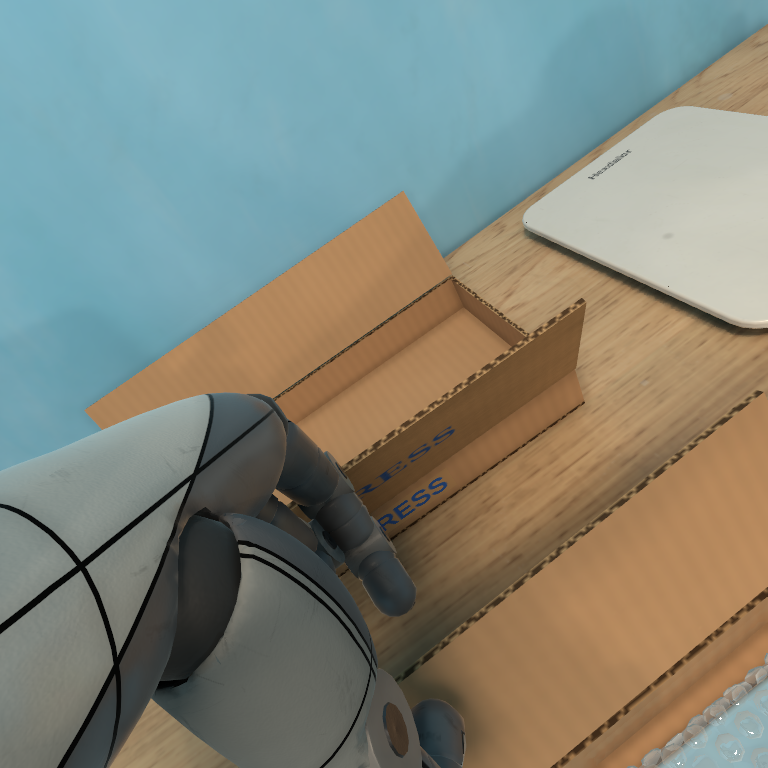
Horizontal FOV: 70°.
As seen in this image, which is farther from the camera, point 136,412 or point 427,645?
point 136,412

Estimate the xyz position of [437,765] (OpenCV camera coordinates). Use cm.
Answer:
(1.2, 8.2, 11.8)

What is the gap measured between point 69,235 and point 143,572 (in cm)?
36.1

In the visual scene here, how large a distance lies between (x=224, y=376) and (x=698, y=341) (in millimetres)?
307

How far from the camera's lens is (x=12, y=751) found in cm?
4.9

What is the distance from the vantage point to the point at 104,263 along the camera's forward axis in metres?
0.376

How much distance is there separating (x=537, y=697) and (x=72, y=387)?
37.9 cm

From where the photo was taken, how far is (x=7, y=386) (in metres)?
0.390

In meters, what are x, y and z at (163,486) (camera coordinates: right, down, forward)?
(-0.033, 0.015, 0.081)

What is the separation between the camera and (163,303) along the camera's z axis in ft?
1.335

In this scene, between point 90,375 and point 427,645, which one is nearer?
point 427,645

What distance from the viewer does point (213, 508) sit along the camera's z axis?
90 millimetres

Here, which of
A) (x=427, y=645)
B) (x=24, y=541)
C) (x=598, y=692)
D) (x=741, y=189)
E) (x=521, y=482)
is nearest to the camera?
(x=24, y=541)

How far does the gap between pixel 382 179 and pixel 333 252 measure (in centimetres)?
8.9

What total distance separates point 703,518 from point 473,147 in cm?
36.0

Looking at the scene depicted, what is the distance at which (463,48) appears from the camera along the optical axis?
406 millimetres

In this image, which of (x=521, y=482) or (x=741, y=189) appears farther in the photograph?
(x=741, y=189)

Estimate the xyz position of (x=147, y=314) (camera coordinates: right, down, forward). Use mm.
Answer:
(-176, -52, 406)

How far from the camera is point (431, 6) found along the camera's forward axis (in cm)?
38.2

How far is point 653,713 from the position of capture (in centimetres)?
20.8

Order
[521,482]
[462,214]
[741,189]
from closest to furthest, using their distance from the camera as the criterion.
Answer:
[521,482], [741,189], [462,214]

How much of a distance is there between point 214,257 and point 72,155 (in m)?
0.106

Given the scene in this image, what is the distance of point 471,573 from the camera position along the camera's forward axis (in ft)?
0.935
